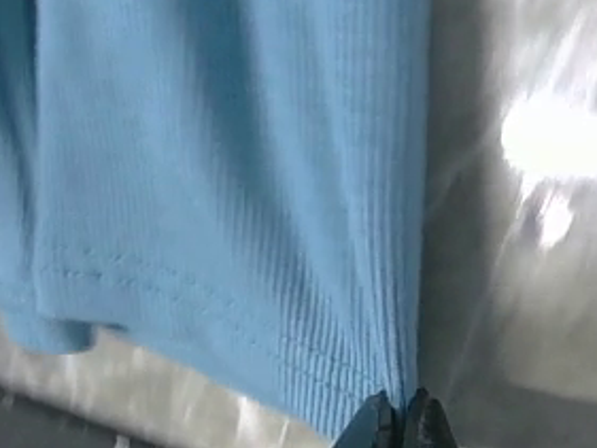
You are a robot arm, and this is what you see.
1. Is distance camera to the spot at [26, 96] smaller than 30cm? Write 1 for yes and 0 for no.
1
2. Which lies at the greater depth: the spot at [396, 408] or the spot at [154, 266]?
the spot at [154, 266]
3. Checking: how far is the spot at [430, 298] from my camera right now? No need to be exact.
15cm
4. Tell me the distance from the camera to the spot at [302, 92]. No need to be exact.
15cm
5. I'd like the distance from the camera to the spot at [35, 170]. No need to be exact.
20cm
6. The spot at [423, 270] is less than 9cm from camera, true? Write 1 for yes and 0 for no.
0
